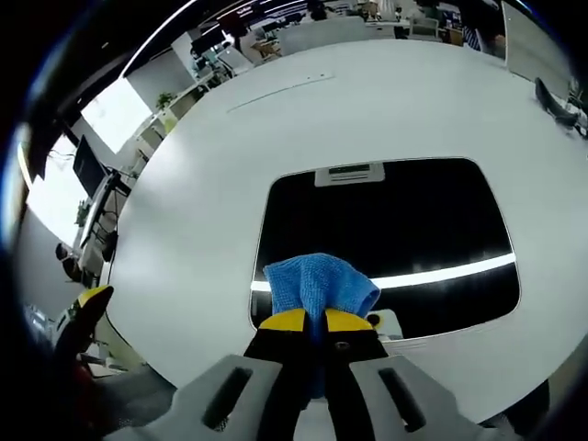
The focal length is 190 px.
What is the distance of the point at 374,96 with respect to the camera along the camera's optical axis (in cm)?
26.4

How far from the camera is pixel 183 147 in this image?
426 mm

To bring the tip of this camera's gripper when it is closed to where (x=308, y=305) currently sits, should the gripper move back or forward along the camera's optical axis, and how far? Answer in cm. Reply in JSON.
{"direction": "back", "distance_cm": 2.1}

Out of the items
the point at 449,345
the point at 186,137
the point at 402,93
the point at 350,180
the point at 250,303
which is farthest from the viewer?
the point at 186,137

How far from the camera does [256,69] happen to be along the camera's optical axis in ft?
2.298

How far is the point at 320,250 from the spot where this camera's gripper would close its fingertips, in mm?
46

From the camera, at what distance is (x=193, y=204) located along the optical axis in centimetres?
25.9

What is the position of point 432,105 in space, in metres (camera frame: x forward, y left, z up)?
(0.217, -0.204, 0.191)

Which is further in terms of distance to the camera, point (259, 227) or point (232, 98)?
point (232, 98)

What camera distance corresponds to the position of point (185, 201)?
273 mm

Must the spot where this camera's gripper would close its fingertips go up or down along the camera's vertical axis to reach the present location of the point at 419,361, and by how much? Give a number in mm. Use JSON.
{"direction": "down", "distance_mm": 45}

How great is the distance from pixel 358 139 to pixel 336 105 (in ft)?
0.365

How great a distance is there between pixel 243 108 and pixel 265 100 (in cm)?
6.5

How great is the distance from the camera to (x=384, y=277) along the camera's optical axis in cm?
13.1

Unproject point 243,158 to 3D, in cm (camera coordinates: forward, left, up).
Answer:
(27.0, 9.3, 9.9)

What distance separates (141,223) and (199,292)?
289mm

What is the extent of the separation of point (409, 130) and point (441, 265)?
17.6 cm

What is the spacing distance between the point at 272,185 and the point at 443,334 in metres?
0.223

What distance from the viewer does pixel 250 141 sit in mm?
292

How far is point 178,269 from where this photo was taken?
20.6 cm

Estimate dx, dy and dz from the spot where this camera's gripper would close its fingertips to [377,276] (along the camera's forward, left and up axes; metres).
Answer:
(0.006, -0.042, 0.016)

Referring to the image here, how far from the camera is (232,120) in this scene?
37.6cm

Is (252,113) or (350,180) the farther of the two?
(252,113)

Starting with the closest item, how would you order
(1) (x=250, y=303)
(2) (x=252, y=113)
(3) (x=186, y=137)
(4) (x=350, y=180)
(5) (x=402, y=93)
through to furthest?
(1) (x=250, y=303)
(4) (x=350, y=180)
(5) (x=402, y=93)
(2) (x=252, y=113)
(3) (x=186, y=137)

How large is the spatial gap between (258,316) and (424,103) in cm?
36.7

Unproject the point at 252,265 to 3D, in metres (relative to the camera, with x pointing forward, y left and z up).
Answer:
(0.176, 0.051, -0.039)

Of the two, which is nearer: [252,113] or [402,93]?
[402,93]
